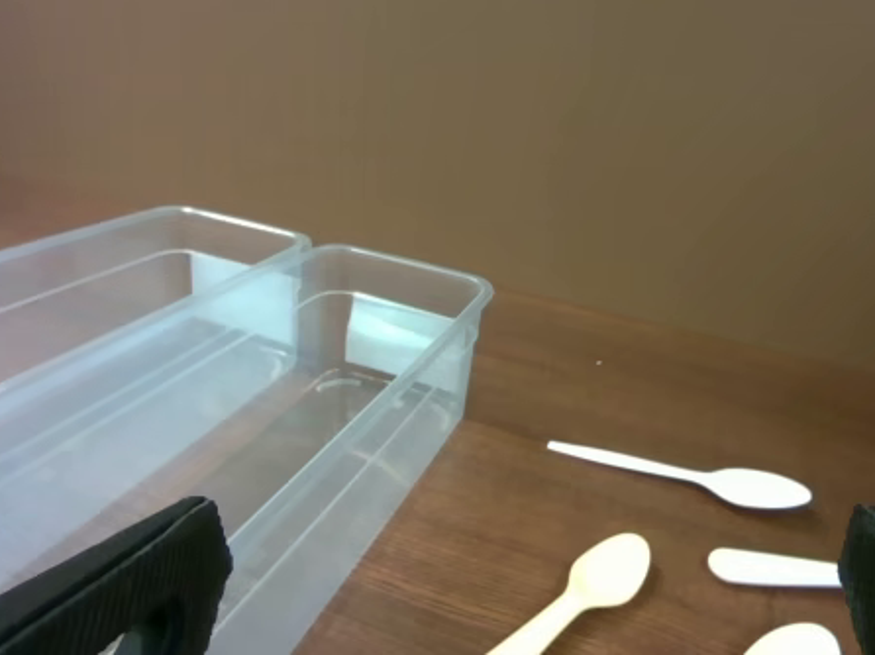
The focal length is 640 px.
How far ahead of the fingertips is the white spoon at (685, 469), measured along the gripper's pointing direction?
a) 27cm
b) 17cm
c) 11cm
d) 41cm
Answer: a)
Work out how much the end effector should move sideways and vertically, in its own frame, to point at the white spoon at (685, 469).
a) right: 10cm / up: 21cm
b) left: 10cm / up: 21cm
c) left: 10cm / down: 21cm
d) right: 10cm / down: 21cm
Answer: d)
